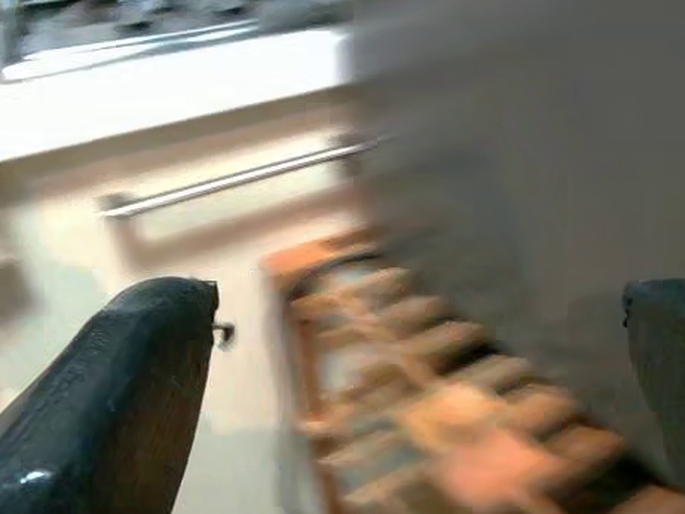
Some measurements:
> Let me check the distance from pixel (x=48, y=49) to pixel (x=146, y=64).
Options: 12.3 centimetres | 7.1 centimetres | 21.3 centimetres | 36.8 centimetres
7.1 centimetres
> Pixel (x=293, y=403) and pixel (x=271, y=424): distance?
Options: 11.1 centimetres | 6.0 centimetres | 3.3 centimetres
3.3 centimetres
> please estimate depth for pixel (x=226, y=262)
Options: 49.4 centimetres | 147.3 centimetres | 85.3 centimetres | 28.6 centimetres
49.4 centimetres
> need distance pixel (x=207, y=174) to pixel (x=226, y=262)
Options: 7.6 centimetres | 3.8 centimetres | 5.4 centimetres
7.6 centimetres
